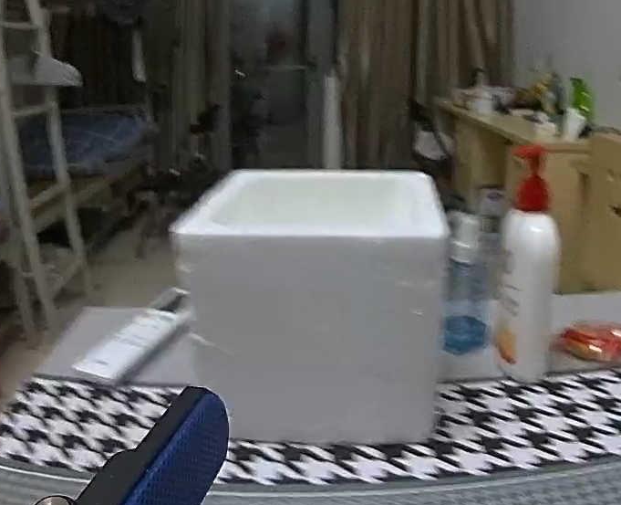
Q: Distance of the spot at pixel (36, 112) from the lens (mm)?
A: 1812 mm.
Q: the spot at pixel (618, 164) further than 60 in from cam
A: No.
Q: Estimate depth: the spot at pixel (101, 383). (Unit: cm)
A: 46.5 cm.
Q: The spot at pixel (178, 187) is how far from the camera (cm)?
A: 318.7 cm.
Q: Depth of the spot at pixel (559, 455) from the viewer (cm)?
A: 35.4 cm.
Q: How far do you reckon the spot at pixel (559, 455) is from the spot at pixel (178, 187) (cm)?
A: 303.0 cm.
